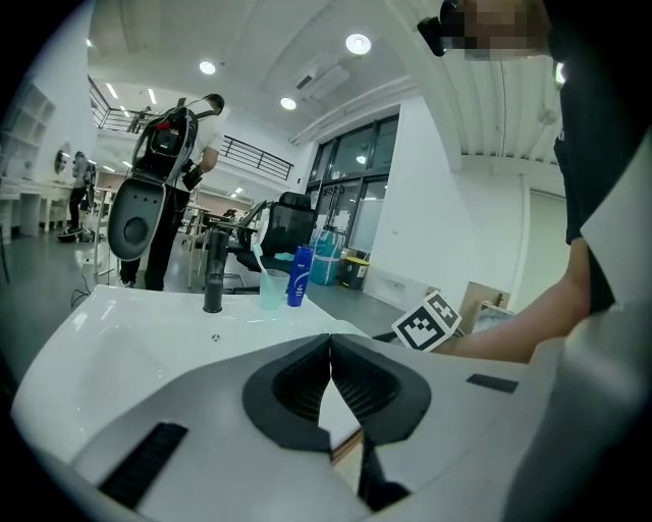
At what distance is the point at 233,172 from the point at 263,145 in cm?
152.4

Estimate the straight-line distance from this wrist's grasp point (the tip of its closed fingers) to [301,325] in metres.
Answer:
0.285

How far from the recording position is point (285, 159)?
5.177m

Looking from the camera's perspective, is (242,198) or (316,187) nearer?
(316,187)

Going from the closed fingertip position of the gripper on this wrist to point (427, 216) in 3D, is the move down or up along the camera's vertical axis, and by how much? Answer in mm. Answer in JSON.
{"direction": "up", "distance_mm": 726}

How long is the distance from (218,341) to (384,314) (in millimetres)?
1909

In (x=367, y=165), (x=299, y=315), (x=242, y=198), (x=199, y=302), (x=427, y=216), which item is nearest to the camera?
(x=199, y=302)

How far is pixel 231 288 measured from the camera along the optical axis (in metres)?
1.432

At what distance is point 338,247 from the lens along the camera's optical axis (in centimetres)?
245.2

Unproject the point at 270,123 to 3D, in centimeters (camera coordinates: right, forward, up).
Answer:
(-204.5, 434.1, 492.6)

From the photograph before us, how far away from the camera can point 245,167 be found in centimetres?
421.0

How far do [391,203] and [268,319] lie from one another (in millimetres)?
2861

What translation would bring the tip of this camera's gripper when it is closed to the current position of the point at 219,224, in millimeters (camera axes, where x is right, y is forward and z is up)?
(-938, 1054, 351)

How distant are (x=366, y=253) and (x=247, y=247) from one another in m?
2.377

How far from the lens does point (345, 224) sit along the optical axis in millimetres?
3750

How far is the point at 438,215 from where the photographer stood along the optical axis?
2.012 metres

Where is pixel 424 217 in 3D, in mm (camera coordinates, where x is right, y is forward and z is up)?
(1556, 2173, 660)

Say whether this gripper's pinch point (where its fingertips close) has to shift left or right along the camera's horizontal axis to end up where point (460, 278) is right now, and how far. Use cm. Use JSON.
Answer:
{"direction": "right", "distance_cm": 184.6}

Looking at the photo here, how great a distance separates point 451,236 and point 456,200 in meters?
0.562

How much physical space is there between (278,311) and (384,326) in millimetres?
1423

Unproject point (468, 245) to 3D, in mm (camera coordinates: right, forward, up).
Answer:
(1961, 1686, 192)

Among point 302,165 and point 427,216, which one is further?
point 302,165

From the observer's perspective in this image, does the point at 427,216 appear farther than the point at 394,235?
No

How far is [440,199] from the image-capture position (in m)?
1.993

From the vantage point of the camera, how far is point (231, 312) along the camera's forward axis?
0.317 metres

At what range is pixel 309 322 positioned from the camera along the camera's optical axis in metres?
0.381

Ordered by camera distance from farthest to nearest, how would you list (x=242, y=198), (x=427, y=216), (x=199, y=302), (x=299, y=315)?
(x=242, y=198) → (x=427, y=216) → (x=299, y=315) → (x=199, y=302)
